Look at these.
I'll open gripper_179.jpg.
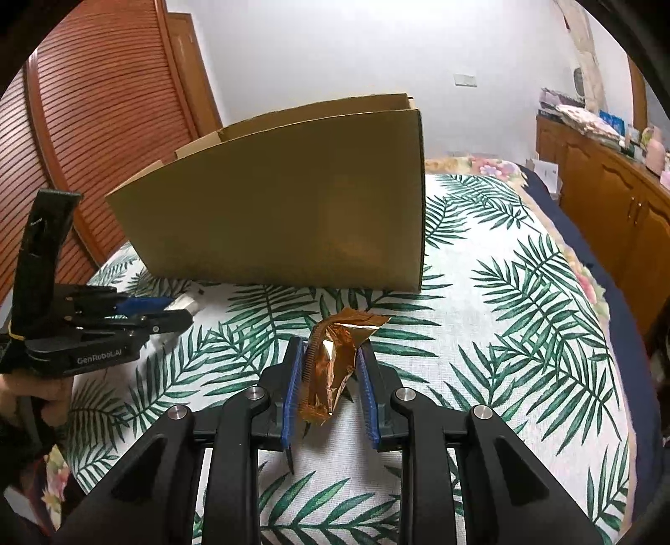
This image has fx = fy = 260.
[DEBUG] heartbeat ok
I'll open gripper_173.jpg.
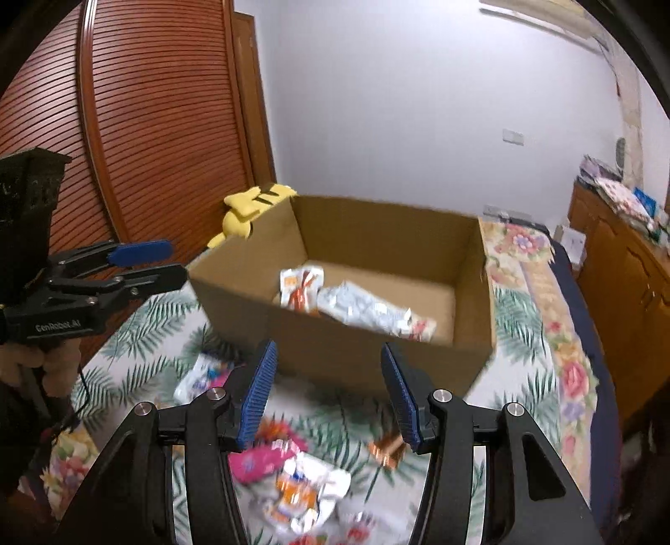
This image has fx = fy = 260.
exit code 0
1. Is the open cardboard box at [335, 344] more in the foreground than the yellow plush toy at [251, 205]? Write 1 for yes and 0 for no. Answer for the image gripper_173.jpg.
1
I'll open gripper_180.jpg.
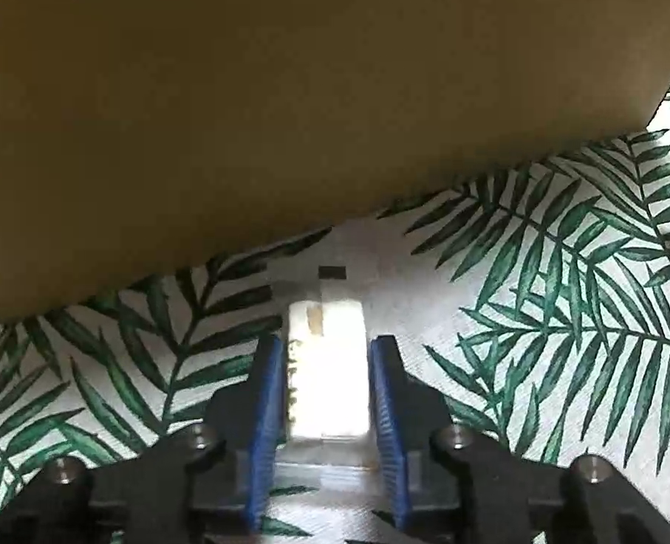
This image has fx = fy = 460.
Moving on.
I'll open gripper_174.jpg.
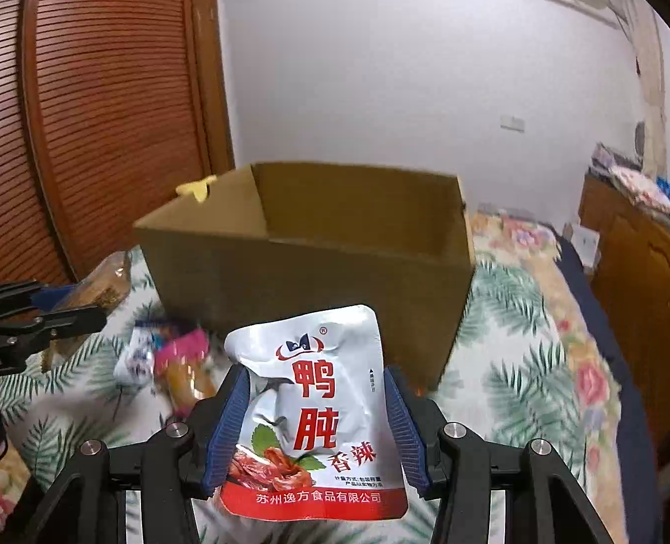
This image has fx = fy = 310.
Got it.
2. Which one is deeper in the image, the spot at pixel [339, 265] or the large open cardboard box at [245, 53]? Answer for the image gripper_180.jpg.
Looks like the spot at pixel [339, 265].
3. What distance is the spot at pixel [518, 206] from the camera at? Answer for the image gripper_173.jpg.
The depth is 155.2 cm.
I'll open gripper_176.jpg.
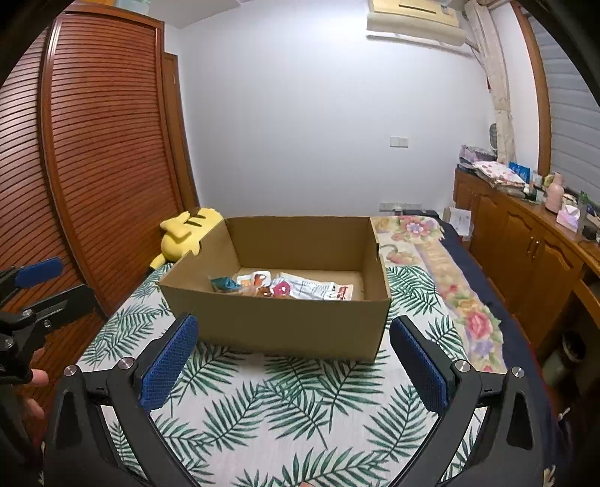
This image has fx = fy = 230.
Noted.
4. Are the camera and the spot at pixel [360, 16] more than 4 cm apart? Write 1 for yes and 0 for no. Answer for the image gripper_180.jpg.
1
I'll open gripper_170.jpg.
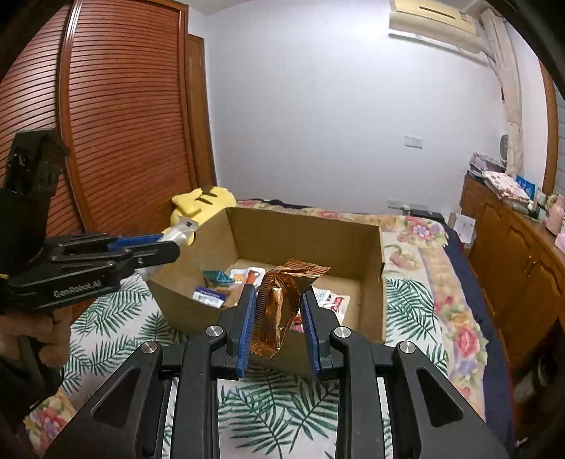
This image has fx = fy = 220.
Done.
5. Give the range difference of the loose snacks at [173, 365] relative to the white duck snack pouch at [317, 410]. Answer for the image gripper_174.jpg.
11.3 cm, approximately.
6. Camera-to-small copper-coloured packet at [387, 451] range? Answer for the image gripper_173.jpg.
The camera is 19.9 cm from the small copper-coloured packet at [387, 451].
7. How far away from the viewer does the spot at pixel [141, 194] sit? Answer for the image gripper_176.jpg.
88.6 cm from the camera.
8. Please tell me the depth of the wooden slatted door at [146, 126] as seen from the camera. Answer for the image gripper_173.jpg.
The camera is 59.3 cm from the wooden slatted door at [146, 126].
